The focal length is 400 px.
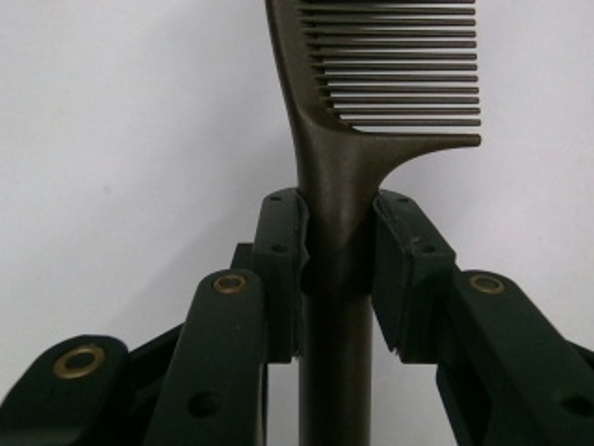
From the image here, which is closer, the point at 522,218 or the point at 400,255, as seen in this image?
the point at 400,255

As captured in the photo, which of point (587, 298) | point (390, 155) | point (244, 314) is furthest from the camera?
point (587, 298)

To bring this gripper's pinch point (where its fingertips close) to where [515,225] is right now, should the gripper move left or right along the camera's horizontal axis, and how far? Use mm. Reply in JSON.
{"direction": "right", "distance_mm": 74}

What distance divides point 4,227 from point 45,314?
0.039 m

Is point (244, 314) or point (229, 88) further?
point (229, 88)

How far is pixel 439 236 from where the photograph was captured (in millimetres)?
83

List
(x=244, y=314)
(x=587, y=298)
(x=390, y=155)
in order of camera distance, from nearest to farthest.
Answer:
(x=244, y=314), (x=390, y=155), (x=587, y=298)

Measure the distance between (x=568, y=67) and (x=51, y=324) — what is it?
9.35 inches

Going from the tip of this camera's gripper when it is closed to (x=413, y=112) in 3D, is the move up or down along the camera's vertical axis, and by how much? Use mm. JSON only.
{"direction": "up", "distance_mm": 28}

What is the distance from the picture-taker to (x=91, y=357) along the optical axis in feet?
0.200

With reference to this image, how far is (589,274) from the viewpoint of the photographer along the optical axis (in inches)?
6.05

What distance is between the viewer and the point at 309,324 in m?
0.098

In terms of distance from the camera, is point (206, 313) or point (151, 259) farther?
point (151, 259)

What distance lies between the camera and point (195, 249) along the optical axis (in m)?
0.157

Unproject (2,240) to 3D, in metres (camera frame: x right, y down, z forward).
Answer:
(-0.114, 0.007, 0.159)

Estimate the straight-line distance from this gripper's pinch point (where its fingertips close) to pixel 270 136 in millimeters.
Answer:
71

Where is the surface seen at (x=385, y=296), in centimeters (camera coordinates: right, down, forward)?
(2.0, 1.6, 8.9)

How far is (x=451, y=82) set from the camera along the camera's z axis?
9.7 centimetres

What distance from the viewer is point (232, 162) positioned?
165mm

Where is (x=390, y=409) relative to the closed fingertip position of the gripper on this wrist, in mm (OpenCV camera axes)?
(21, 65, 33)

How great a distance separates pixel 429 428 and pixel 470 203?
0.086 meters

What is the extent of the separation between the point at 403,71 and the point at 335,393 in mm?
78

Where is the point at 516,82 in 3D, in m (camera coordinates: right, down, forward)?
(0.095, -0.061, 0.171)

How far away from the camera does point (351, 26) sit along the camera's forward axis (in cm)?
9.4

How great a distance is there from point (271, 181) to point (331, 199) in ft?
0.230

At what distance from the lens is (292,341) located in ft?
0.264

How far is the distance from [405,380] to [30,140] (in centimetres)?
17.6
